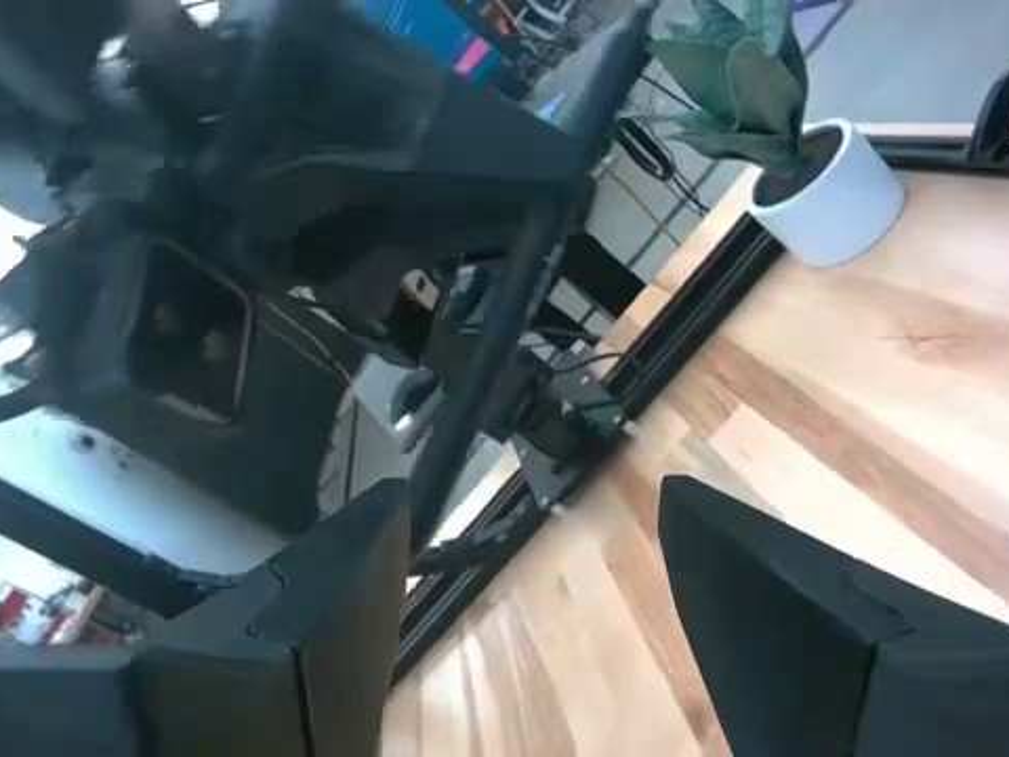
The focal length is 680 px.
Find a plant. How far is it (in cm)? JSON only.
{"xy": [730, 55], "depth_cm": 47.6}
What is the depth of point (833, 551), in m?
0.077
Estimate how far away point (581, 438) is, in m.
0.664
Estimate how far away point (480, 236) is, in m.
0.173
